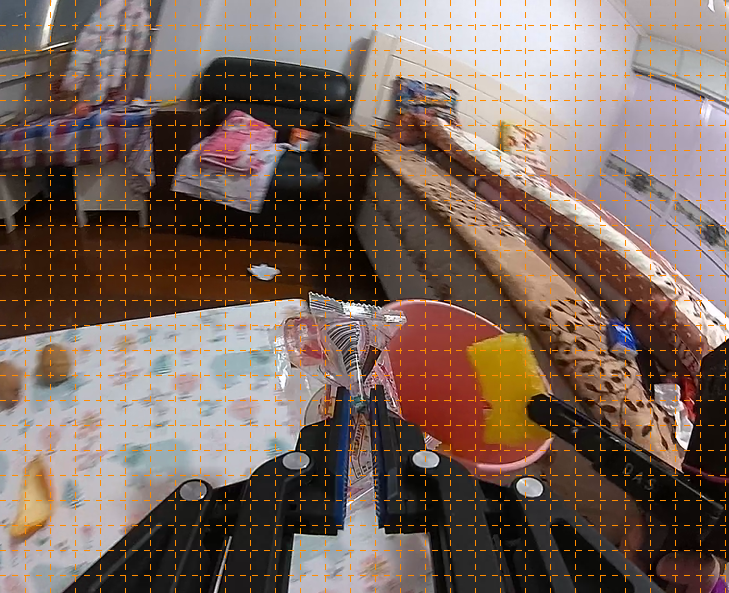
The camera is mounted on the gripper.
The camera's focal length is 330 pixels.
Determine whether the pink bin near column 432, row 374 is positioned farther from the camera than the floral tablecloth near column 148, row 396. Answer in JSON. {"estimate": true}
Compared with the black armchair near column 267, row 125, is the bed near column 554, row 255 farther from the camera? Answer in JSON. {"estimate": false}
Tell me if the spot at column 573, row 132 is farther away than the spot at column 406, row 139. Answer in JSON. {"estimate": true}
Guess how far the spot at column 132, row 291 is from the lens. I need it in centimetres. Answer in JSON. {"estimate_cm": 96.0}
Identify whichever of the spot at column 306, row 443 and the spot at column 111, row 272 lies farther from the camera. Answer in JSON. {"estimate": "spot at column 111, row 272"}
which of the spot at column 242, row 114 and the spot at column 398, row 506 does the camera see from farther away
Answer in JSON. {"estimate": "spot at column 242, row 114"}
